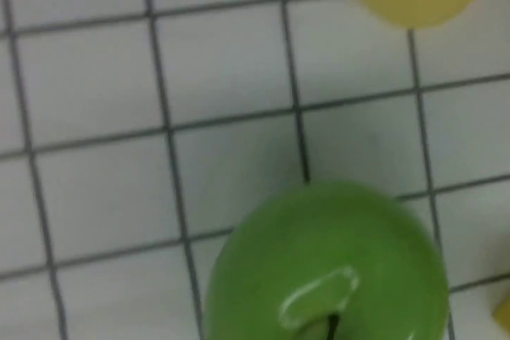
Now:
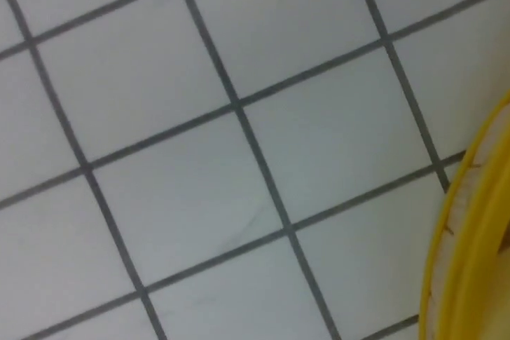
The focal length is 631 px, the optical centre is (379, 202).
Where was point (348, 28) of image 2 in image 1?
out of view
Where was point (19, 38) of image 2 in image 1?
out of view
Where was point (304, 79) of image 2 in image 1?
out of view
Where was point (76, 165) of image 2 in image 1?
out of view
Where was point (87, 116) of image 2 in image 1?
out of view
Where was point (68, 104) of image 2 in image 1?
out of view
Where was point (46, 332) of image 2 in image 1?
out of view
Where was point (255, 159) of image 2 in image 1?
out of view
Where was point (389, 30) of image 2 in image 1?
out of view
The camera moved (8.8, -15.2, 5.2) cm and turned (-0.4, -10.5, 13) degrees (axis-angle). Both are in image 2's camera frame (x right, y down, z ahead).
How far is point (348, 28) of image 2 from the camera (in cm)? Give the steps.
In image 1: out of view, so can't triangulate
Depth ≈ 18.0 cm
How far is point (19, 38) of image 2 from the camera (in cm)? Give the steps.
In image 1: out of view, so can't triangulate
Depth ≈ 18.0 cm
